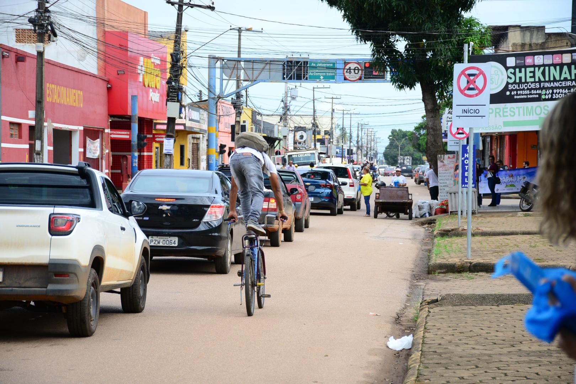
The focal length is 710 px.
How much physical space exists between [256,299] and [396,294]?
2337 millimetres

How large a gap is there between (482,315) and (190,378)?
3.58 metres

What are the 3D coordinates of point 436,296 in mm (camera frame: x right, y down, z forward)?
(1925, 1354, 9227)

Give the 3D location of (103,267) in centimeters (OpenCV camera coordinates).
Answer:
(-180, 73, 693)

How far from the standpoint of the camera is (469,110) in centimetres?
1170

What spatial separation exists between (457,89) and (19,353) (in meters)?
8.22

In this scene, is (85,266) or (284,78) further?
(284,78)

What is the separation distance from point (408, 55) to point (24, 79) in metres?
15.0

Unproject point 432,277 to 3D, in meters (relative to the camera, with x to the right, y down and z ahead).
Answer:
(2.37, 1.40, 11.65)

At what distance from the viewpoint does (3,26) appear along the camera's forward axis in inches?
1500

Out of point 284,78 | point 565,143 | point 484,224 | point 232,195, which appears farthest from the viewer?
point 284,78

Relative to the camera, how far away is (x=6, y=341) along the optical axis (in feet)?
21.2

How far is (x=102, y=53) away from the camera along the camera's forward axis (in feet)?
129

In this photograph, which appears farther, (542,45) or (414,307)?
(542,45)

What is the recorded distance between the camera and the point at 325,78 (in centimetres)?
4975

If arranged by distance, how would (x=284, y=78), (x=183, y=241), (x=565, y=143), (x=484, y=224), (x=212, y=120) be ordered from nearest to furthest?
(x=565, y=143)
(x=183, y=241)
(x=484, y=224)
(x=212, y=120)
(x=284, y=78)

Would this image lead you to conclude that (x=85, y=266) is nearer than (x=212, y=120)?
Yes

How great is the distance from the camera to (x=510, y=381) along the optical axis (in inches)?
194

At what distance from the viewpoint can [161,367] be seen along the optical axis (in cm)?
570

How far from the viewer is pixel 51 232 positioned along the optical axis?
6.25 meters

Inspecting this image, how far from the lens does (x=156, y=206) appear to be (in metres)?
11.3

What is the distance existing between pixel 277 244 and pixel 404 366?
10116 mm

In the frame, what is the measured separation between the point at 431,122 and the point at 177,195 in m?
18.4
